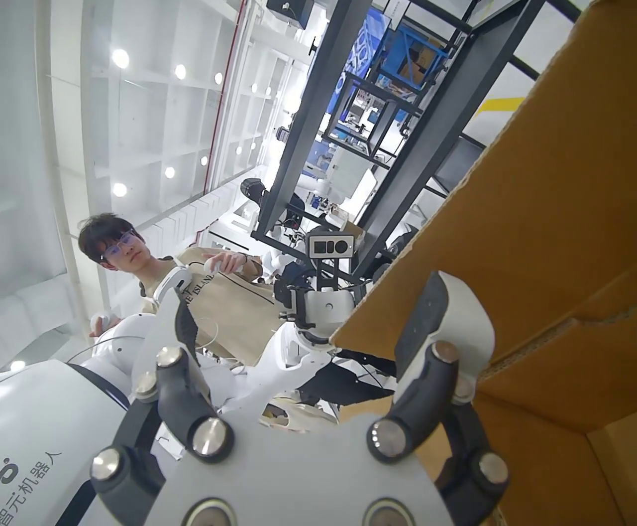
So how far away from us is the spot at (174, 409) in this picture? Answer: 6 centimetres
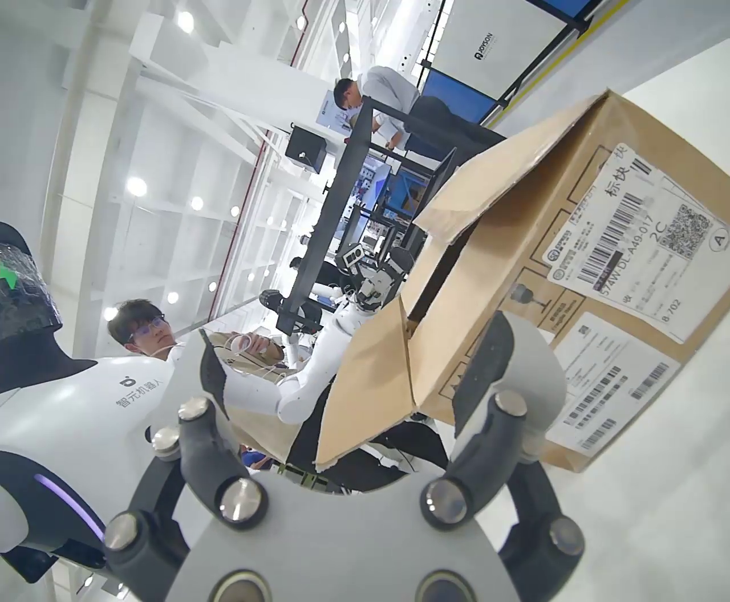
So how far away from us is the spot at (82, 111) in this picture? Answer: 296 centimetres
